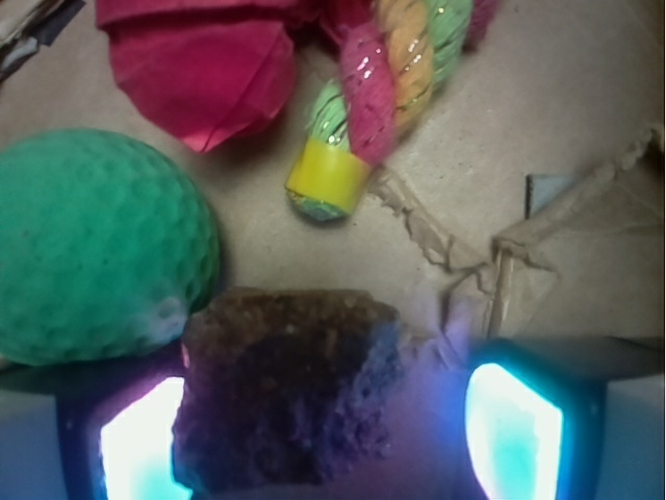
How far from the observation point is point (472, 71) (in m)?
0.061

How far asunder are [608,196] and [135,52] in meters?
0.081

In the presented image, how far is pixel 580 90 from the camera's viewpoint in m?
0.061

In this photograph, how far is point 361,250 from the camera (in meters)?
0.063

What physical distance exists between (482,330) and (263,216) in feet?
0.147

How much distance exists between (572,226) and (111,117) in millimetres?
92

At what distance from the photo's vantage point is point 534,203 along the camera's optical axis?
0.061m

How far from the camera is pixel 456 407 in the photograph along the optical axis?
2.41 inches

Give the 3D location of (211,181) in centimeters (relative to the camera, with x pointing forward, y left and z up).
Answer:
(6.5, 2.0, 1.4)

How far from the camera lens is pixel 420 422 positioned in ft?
0.202

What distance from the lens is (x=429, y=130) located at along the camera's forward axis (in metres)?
0.062

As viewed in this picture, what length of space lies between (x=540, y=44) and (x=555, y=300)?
4.9 cm

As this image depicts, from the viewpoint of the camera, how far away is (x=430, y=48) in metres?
0.050

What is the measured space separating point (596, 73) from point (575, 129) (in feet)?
0.043

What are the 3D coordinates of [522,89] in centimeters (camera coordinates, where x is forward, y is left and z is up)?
(6.1, -3.9, 3.1)

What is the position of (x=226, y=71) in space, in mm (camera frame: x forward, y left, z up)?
(42, 11, 23)

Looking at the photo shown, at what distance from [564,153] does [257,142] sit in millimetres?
58

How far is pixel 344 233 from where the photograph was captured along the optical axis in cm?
6.3
